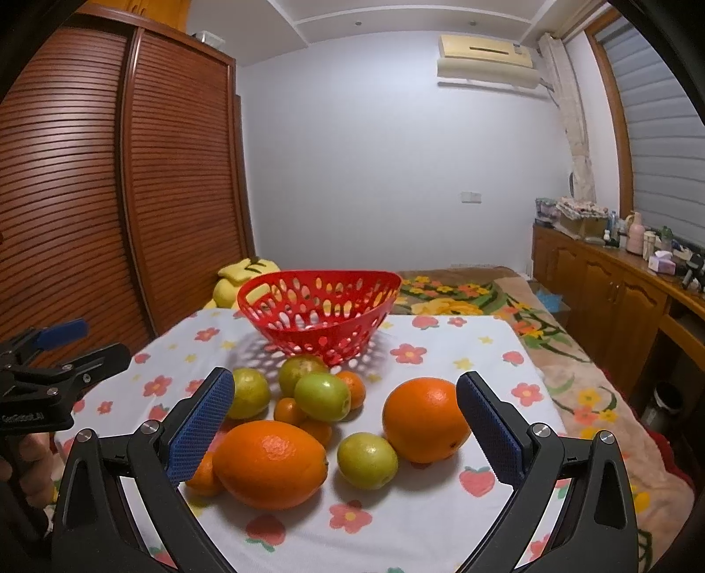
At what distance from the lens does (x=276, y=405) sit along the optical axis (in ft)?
0.88

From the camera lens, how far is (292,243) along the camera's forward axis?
2.38 metres

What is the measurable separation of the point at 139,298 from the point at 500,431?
1054 mm

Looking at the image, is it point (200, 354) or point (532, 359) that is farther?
point (532, 359)

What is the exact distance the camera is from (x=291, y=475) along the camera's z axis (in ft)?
0.51

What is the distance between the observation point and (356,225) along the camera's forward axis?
220.6 centimetres

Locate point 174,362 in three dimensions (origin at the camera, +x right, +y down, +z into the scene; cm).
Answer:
(-29.2, 12.1, 38.6)

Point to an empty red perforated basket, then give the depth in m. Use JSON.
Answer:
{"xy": [317, 311], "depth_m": 0.494}

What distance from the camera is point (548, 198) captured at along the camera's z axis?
1.73m

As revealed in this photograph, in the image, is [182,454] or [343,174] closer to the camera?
[182,454]

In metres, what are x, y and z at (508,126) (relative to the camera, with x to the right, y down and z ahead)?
(1.323, -1.340, 1.605)

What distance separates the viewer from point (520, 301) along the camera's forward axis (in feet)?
3.56

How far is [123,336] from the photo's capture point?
0.70m

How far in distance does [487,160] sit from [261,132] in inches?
76.19

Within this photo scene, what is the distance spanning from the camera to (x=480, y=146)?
1738mm

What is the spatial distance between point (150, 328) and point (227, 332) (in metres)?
0.60

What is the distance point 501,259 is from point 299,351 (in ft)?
7.30

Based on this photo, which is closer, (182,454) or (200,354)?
(182,454)
